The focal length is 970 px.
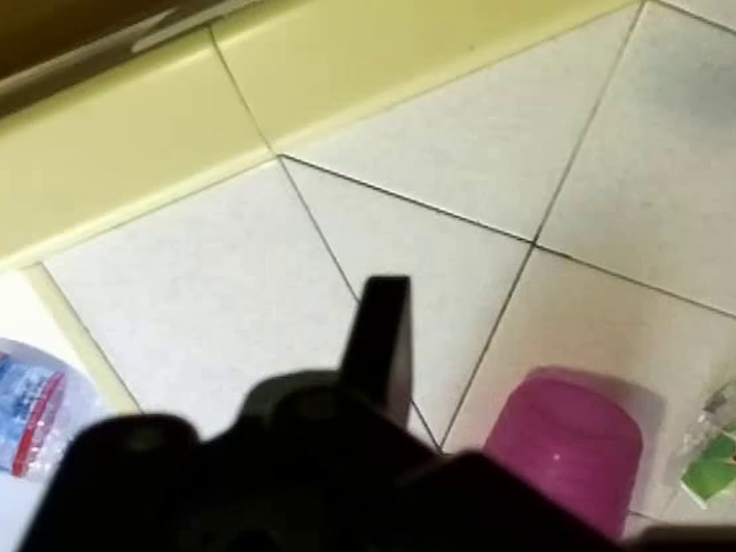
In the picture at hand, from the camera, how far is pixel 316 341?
1.374 ft

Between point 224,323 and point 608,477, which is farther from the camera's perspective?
point 224,323

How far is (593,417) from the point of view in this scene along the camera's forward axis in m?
0.39

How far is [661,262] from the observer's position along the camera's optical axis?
1.277 feet

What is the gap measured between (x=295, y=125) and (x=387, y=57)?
44 millimetres

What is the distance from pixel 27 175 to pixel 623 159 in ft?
0.75

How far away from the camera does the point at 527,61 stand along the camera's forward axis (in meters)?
0.36

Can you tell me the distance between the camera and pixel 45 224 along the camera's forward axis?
39.5 centimetres

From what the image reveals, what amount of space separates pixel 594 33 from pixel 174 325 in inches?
8.24

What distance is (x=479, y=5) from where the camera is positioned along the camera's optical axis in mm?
343

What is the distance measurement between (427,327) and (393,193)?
2.45 inches

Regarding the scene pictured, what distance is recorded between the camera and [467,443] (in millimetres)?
437

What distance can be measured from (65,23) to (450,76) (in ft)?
3.45

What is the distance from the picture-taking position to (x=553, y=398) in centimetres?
39.4

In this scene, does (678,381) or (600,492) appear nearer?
(600,492)

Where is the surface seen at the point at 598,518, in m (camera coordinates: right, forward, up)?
(0.090, 0.376, -0.094)

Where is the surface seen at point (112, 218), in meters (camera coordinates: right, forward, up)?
(-0.099, 0.394, 0.023)

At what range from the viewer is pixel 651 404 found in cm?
42.1

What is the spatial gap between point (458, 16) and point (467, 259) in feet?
0.33

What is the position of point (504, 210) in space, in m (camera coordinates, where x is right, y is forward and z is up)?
(0.055, 0.385, 0.026)

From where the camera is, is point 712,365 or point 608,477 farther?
point 712,365
